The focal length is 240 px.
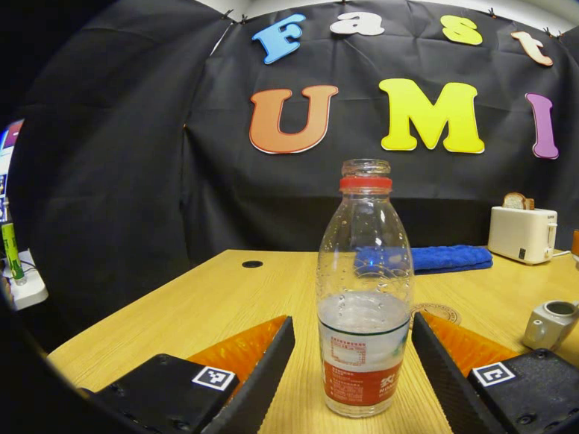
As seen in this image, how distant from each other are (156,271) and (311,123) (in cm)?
72.7

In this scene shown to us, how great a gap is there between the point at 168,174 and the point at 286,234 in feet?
1.510

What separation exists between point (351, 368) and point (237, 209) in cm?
70.2

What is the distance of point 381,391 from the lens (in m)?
0.100

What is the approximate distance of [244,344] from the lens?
0.368ft

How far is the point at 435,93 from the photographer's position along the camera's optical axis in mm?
563

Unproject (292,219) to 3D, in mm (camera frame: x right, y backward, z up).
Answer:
(10, -721, -9)

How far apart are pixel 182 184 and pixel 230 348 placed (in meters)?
0.771

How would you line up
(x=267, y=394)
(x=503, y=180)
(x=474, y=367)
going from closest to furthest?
(x=474, y=367), (x=267, y=394), (x=503, y=180)

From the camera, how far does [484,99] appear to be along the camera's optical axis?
506mm

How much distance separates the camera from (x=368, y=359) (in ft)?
0.328

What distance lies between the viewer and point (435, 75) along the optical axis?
55.6cm

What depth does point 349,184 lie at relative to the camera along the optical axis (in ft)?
0.396

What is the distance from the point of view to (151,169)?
0.668 meters

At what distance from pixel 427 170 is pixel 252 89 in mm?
684

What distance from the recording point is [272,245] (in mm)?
754

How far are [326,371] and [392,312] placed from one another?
0.066 m

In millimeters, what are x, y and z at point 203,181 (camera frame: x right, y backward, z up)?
(-305, -788, 136)

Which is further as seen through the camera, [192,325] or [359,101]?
[359,101]

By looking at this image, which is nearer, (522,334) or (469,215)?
(522,334)

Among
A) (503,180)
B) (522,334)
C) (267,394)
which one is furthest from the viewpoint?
(503,180)

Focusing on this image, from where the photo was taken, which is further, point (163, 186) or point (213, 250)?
point (213, 250)

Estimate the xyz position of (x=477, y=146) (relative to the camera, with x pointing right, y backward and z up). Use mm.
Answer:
(565, -539, 263)
